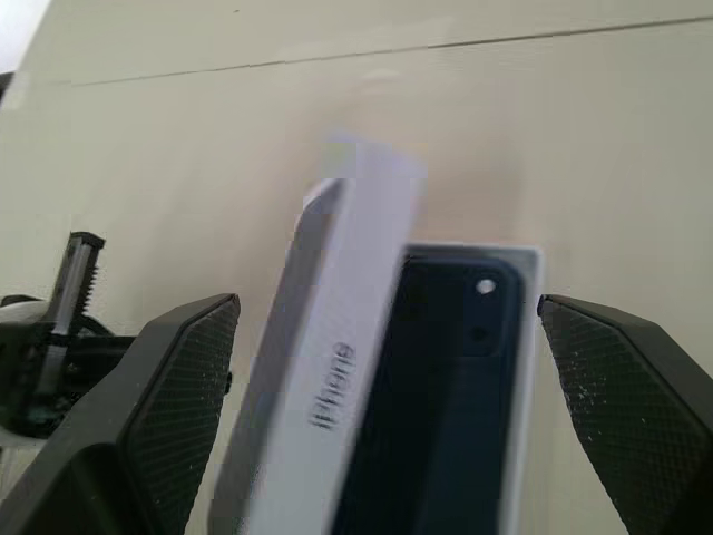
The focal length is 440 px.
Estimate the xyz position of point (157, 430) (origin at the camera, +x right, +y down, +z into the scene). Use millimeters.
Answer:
(-27, 23, 61)

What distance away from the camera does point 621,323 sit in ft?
0.25

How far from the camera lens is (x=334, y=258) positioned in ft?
0.41

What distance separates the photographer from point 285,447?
0.376 ft

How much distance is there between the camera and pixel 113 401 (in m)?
0.06

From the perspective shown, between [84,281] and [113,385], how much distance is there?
14.6 centimetres

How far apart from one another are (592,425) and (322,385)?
6.6cm

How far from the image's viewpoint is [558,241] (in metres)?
0.19

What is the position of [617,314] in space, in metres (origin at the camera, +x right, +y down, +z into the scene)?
(0.049, 0.009, 0.080)

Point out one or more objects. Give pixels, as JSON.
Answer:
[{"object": "white box", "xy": [527, 334]}]

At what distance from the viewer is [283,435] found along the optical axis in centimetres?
11.4

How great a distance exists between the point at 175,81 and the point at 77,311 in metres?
0.31

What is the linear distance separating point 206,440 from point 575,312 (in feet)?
0.25

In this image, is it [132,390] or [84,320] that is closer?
[132,390]

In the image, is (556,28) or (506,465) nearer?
(506,465)

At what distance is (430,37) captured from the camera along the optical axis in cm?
27.3

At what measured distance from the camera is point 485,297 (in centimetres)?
17.9

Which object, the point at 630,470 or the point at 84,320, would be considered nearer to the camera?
the point at 630,470
